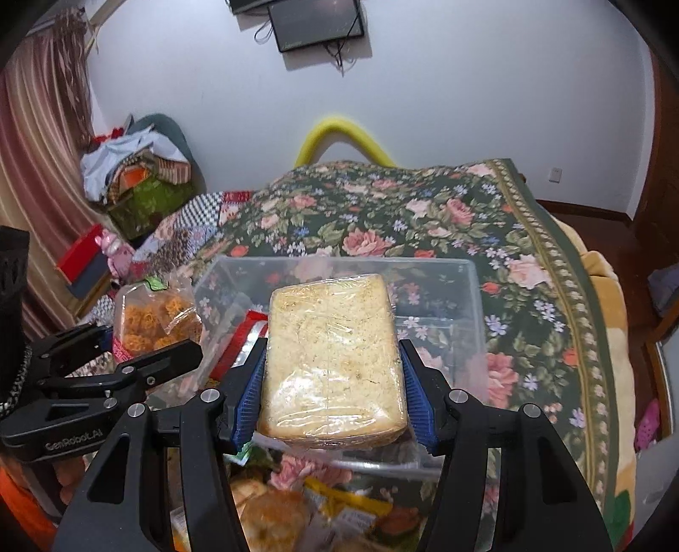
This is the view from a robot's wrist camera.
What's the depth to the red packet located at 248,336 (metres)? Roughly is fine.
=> Somewhere near 0.24 m.
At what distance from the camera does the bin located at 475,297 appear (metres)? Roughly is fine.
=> I'd estimate 0.16 m.
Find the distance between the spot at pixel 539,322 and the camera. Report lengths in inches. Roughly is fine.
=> It's 8 in away.
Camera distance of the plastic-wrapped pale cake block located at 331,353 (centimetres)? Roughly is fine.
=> I'd say 10 cm.
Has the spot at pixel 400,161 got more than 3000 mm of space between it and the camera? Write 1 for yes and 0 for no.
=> 0
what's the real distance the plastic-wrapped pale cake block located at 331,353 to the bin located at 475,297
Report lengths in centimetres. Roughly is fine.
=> I'd say 12 cm.
